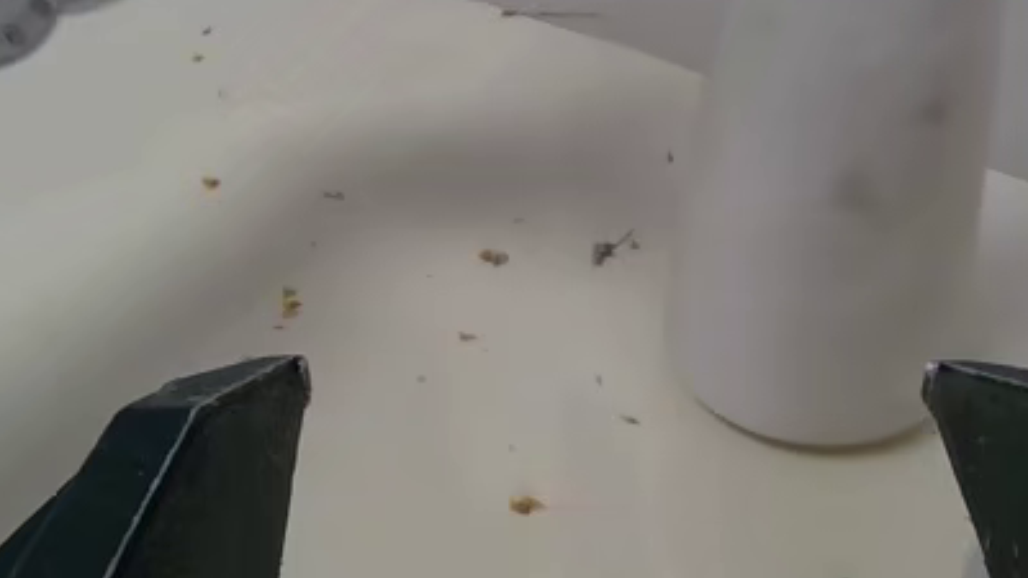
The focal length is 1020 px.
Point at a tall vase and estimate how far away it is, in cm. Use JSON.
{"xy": [839, 137], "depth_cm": 21.5}
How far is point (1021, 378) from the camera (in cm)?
8.8
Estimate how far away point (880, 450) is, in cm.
27.2
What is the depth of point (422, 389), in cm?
29.9
